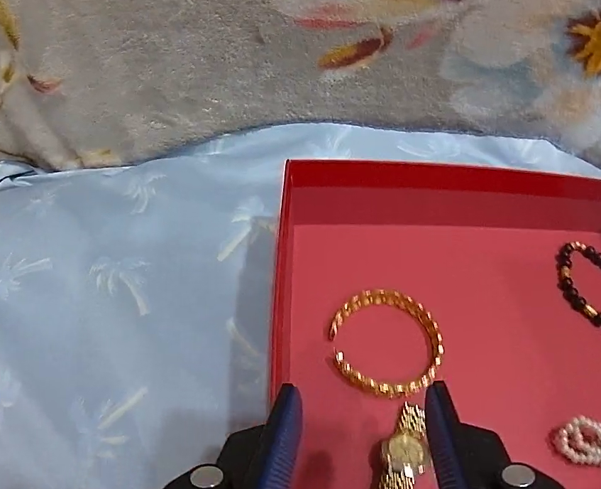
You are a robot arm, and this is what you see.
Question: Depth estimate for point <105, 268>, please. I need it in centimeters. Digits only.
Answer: 25.3

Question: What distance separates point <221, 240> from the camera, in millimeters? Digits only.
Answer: 276

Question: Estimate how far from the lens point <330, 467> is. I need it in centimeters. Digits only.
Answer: 16.8

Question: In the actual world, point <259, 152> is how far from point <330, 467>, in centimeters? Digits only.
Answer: 25.0

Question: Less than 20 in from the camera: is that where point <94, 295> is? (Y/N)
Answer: Y

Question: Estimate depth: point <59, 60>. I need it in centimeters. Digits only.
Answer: 29.5

